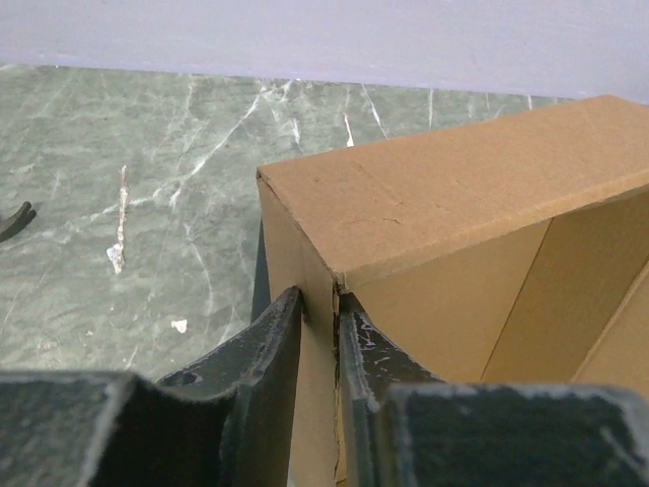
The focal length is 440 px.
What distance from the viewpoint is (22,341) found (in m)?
0.31

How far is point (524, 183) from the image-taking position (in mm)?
142

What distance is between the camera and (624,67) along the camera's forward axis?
0.57 meters

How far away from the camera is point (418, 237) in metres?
0.12

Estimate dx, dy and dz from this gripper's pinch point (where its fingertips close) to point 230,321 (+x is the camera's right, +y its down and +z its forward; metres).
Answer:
(-0.074, 0.044, 0.204)

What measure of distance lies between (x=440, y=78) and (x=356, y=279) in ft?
1.62

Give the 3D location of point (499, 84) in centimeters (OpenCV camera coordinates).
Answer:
(22.9, -20.7, 56.3)

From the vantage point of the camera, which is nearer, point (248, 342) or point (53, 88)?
point (248, 342)

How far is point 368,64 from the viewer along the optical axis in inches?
19.69

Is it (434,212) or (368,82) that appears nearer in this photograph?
(434,212)

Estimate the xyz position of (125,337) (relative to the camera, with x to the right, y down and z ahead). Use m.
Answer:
(-0.149, 0.070, 0.331)

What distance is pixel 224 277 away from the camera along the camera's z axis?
36.9cm

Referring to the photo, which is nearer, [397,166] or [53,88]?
[397,166]

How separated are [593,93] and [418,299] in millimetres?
571

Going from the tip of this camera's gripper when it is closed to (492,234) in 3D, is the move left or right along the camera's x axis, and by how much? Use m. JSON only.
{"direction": "right", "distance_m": 0.051}

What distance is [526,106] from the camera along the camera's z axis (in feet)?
1.88

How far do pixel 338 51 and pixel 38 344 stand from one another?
0.39 metres

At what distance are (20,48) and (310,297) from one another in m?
0.44

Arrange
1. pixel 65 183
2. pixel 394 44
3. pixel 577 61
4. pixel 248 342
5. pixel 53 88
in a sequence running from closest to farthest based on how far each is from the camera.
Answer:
pixel 248 342 < pixel 65 183 < pixel 53 88 < pixel 394 44 < pixel 577 61

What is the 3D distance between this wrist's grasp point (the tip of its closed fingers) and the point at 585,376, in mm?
186

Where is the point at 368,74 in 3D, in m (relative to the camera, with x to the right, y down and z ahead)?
(0.052, -0.198, 0.512)

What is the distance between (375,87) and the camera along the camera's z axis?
1.700 feet

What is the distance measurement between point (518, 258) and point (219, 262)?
237mm

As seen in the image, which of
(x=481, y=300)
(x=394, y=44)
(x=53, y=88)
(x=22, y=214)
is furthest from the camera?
(x=394, y=44)

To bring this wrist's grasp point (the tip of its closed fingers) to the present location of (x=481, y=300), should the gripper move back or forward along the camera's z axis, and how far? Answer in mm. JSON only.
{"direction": "forward", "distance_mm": 105}

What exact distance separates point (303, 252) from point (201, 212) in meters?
0.28

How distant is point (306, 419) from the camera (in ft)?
0.56
